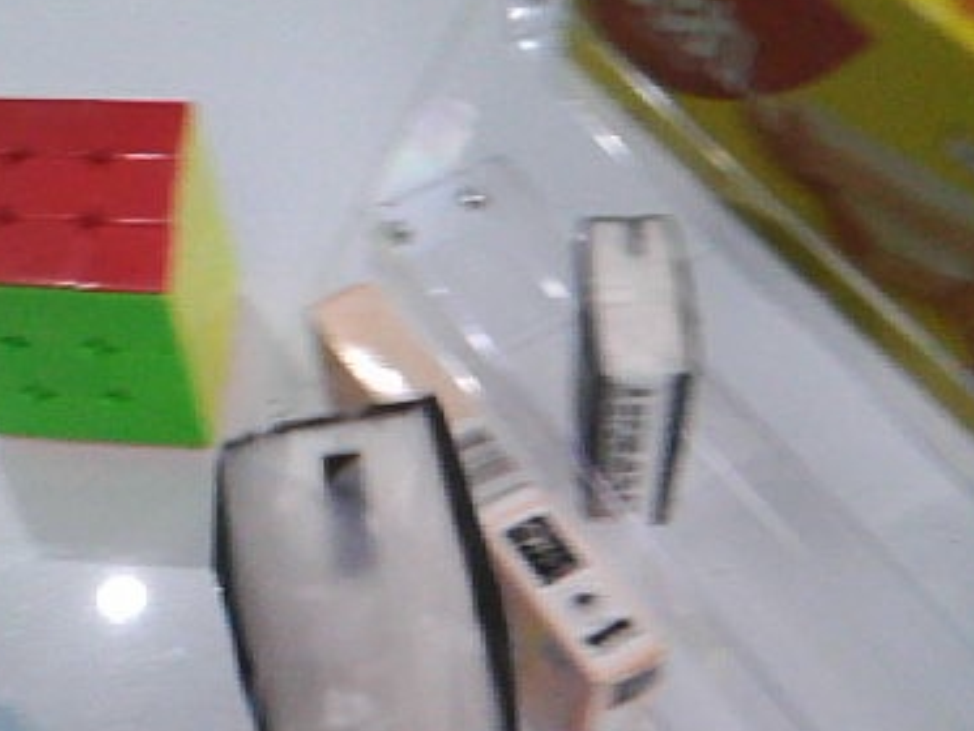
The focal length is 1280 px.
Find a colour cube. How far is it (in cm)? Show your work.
Position in the image: (71, 267)
Endpoints: (65, 436), (77, 99)
Apparent span = √((77 − 65)² + (436 − 99)²) = 337 px
Physical span ≈ 11.9 cm
Distance from the camera = focal length × physical span / apparent span = 1280 × 11.9 / 337 = 45.2 cm
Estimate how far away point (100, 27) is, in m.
0.610
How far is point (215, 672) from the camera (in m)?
0.440
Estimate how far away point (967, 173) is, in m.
0.266
